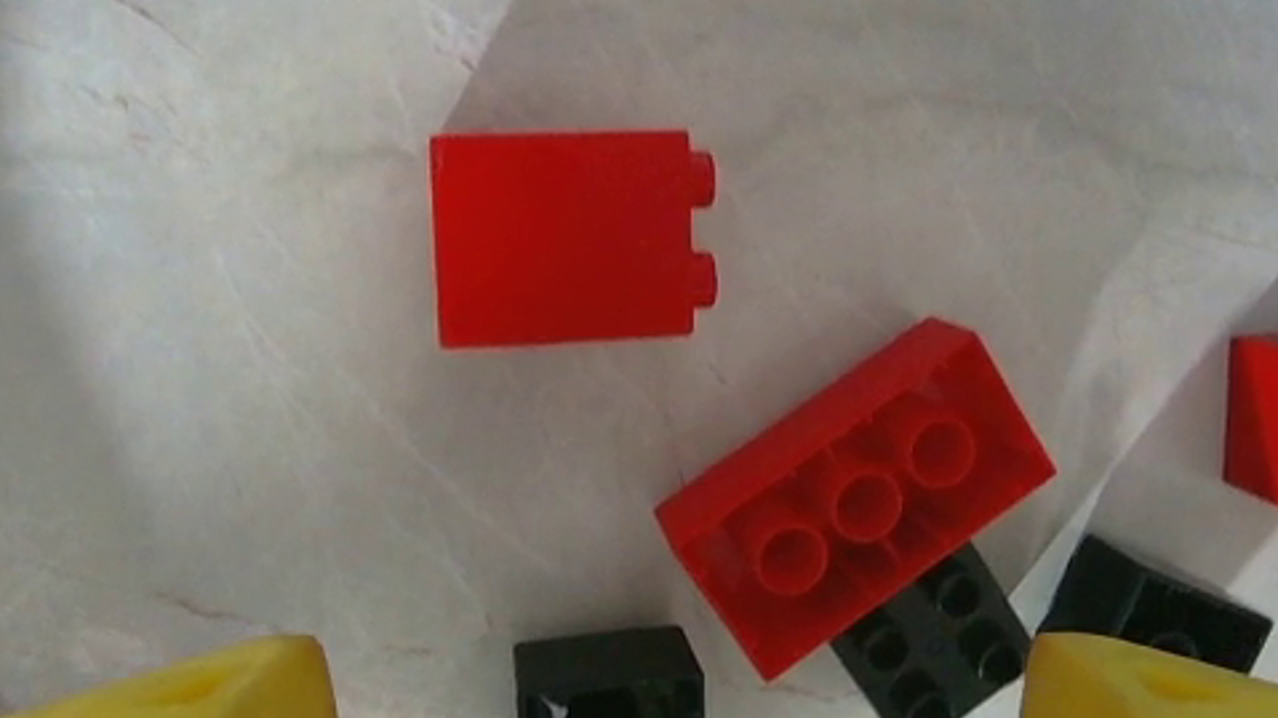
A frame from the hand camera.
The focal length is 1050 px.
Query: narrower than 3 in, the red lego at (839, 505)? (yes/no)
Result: yes
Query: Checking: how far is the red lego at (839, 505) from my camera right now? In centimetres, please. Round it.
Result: approximately 18 cm
